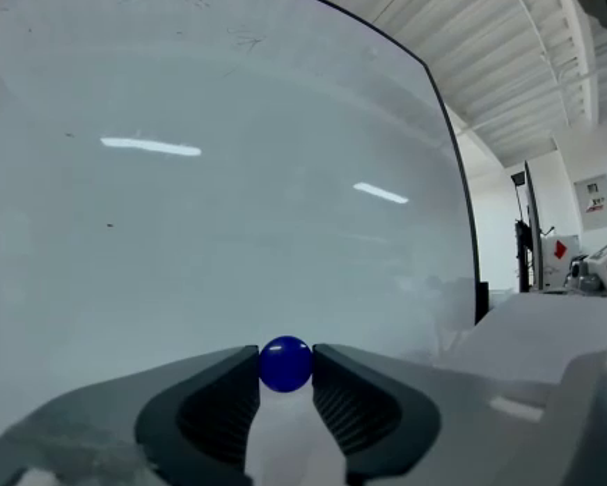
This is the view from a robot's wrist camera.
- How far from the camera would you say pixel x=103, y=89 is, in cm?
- Maybe 11.3 centimeters.
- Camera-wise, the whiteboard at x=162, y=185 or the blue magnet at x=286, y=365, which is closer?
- The blue magnet is closest.
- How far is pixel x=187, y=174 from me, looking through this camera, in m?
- Approximately 0.145 meters.
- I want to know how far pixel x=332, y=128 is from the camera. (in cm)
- 22.4 centimeters, roughly.
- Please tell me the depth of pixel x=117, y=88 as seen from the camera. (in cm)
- Its depth is about 11.9 centimeters.
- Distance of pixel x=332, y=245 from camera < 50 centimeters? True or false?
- True.
